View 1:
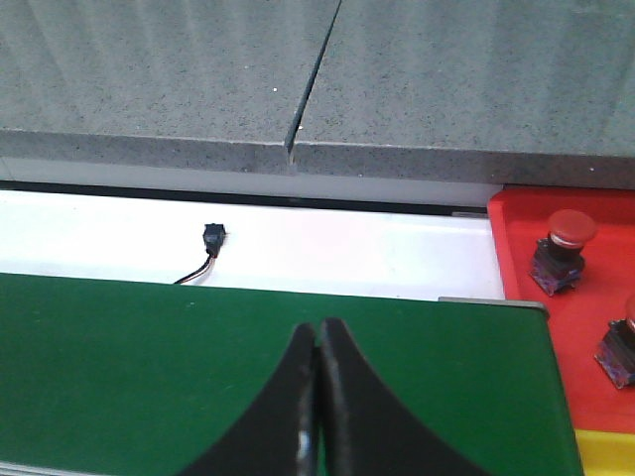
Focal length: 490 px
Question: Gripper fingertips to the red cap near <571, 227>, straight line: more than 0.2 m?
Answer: Yes

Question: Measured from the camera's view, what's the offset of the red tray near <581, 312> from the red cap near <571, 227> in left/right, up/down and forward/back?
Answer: Right by 0.023 m, down by 0.076 m, forward by 0.028 m

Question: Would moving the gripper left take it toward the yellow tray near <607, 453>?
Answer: No

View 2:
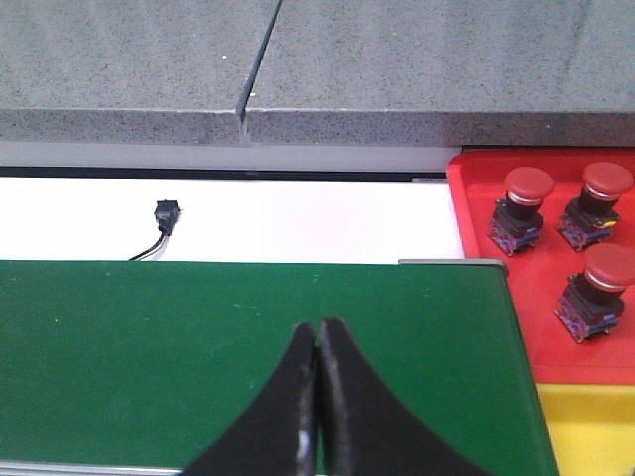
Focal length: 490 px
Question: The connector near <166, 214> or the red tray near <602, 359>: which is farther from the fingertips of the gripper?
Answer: The connector

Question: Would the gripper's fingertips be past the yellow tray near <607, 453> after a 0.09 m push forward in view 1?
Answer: No

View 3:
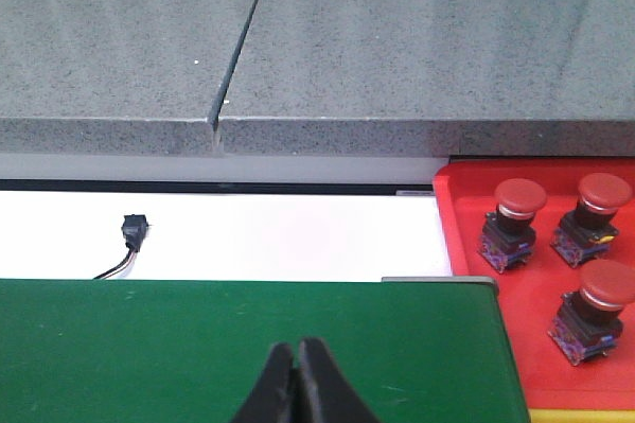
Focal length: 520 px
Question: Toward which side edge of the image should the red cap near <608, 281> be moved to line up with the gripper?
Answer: Left

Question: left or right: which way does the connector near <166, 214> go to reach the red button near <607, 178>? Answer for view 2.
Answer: Right

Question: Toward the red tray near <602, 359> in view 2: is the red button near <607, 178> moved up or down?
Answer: Down

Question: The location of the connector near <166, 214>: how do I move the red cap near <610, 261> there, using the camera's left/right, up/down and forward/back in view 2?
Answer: Left by 0.352 m, up by 0.038 m, forward by 0.146 m

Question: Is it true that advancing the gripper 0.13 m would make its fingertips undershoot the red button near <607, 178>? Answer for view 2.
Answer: Yes

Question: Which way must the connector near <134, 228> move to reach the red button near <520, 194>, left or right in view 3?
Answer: Right

